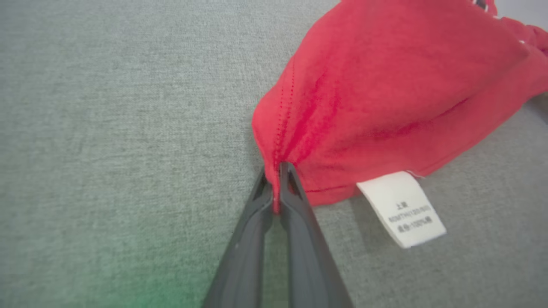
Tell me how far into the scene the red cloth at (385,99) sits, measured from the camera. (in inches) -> 4.3 in.
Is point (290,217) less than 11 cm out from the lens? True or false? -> True.
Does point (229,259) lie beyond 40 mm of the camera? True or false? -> True.
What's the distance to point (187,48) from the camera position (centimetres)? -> 13.2 cm.
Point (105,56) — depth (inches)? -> 4.7 in.
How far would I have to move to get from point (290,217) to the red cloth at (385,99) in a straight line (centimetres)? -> 8.4 cm.
